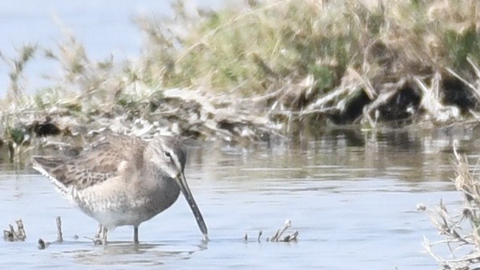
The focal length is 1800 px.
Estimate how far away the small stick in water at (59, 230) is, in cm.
1048.4
